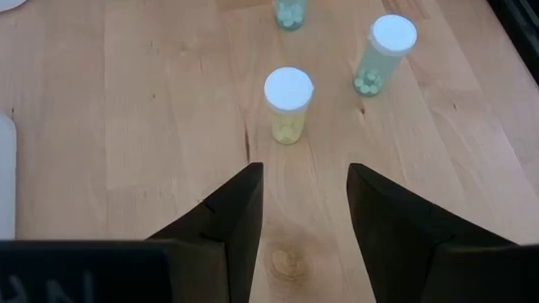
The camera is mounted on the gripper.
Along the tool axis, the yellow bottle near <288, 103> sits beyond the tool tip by 3.0 inches.
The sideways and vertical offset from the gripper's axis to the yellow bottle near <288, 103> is 0.1 inches to the left and 0.3 inches up.
